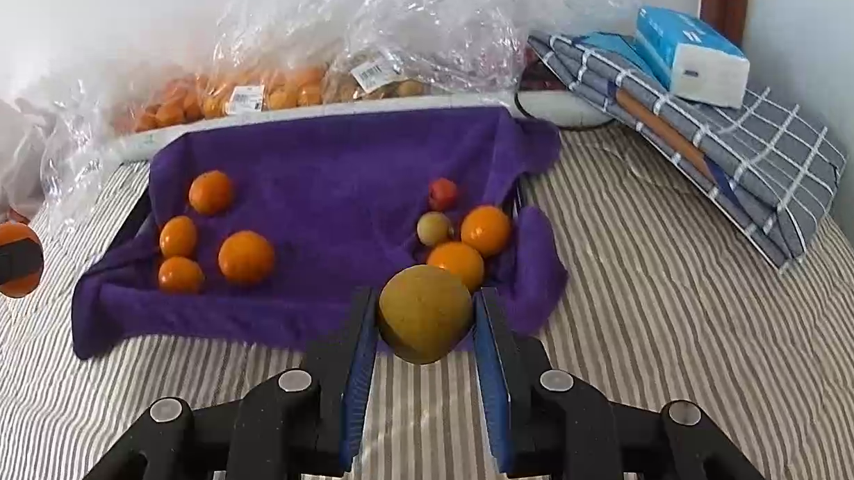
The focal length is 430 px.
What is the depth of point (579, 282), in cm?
26.3
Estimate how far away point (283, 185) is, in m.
0.361
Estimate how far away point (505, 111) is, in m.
0.358
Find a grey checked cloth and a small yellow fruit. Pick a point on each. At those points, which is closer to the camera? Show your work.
Grey checked cloth: pixel (773, 161), depth: about 29.0 cm
Small yellow fruit: pixel (422, 305), depth: about 10.7 cm
Compare the depths: 10.7 < 29.0
Closer: small yellow fruit
